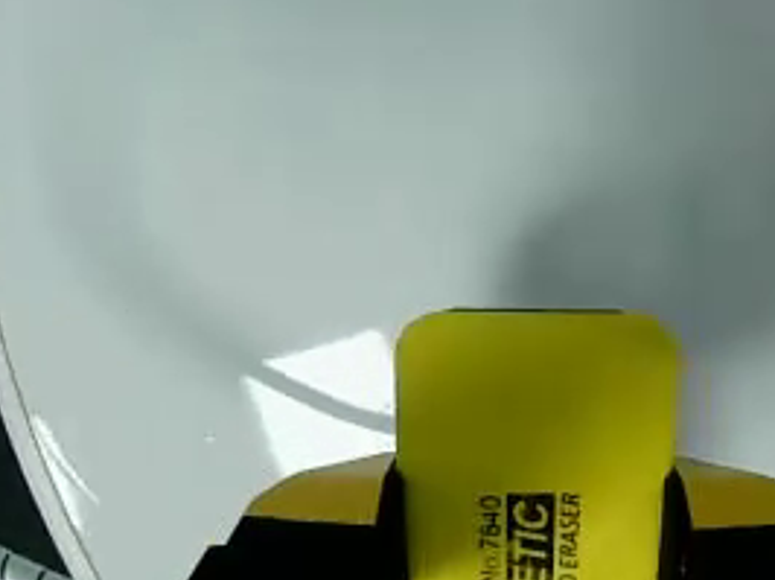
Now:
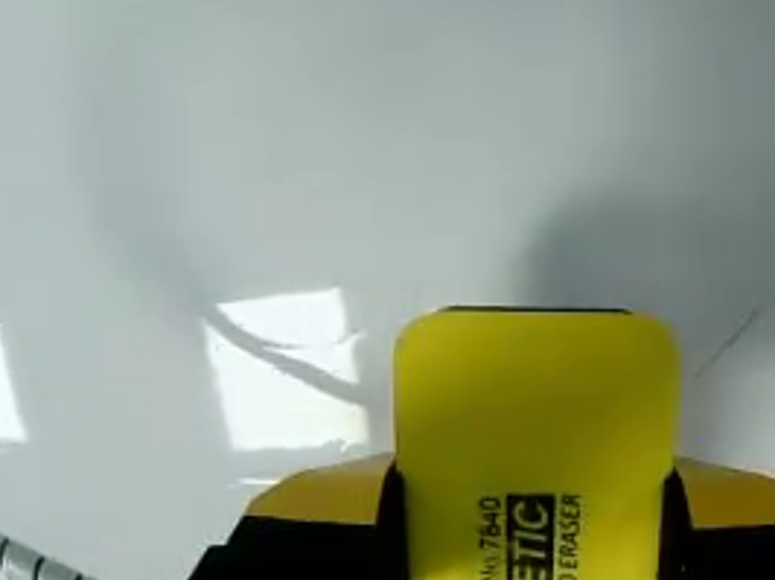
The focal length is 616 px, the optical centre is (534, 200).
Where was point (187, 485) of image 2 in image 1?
hidden
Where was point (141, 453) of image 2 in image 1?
hidden
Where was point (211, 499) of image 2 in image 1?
hidden
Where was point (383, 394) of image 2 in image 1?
hidden
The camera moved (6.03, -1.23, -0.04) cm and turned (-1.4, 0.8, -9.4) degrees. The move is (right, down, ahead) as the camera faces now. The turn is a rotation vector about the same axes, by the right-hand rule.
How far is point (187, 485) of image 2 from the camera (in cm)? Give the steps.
Match in image 1: hidden, so can't triangulate
Depth by eye ~ 17.1 cm
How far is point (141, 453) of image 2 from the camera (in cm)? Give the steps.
Match in image 1: hidden, so can't triangulate
Depth by eye ~ 17.1 cm
